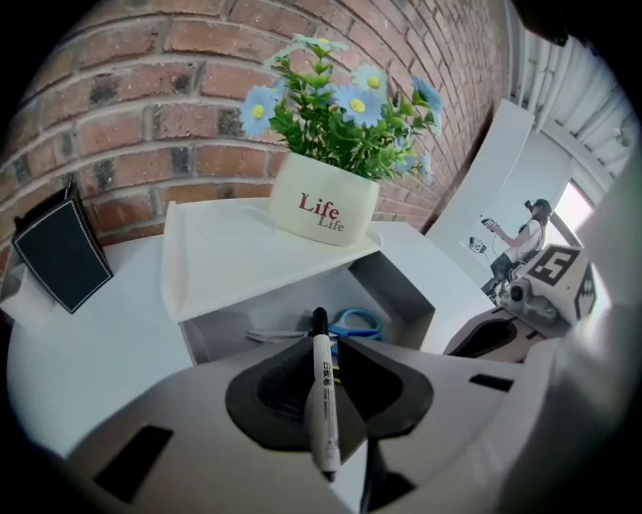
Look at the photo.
The camera sees pixel column 296, row 225 at a depth of 15.1 cm.
The distance separating pixel column 234, row 256 and the open white box seen at column 401, row 285 is roughly 21.0 cm.
The z-distance from the camera to the cream flower pot seen at column 324, row 206 is 13.7 cm.
Relative to the camera, pixel column 283, row 275 sits at a depth of 11.7 cm.
Pixel column 223, row 271 sits 9.8 cm from the camera.
